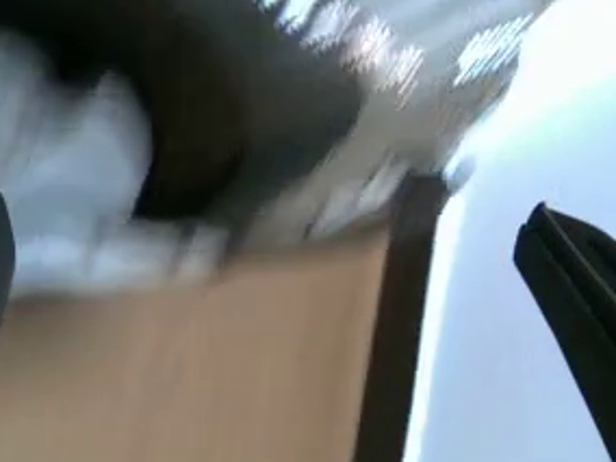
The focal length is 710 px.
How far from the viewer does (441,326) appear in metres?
1.004

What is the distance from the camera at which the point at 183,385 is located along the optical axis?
83.2cm

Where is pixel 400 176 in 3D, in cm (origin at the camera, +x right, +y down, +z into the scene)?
(5.8, -3.4, 46.4)

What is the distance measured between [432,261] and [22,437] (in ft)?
1.975

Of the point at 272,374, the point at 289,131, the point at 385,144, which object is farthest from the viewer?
the point at 272,374

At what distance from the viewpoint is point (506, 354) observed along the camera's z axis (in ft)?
2.999

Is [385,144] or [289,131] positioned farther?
[289,131]

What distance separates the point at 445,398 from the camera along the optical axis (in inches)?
38.01

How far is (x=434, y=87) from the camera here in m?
0.616

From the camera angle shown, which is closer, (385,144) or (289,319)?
(385,144)

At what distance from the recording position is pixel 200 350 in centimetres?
85.6

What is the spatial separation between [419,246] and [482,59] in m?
0.489

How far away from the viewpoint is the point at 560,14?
3.227 feet

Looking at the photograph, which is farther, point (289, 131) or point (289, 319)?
point (289, 319)

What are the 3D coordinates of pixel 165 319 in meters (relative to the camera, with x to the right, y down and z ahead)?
(-0.172, 0.109, 0.841)

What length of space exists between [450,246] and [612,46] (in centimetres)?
31.8

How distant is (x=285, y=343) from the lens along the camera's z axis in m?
0.946

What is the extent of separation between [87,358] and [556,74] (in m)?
0.692

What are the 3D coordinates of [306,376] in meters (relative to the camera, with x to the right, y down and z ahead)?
(-0.002, 0.197, 0.951)

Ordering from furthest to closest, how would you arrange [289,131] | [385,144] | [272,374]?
[272,374], [289,131], [385,144]

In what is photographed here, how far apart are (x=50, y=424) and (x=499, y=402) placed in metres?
0.544

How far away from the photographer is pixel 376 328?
3.431 ft

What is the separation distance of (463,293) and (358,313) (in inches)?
5.82
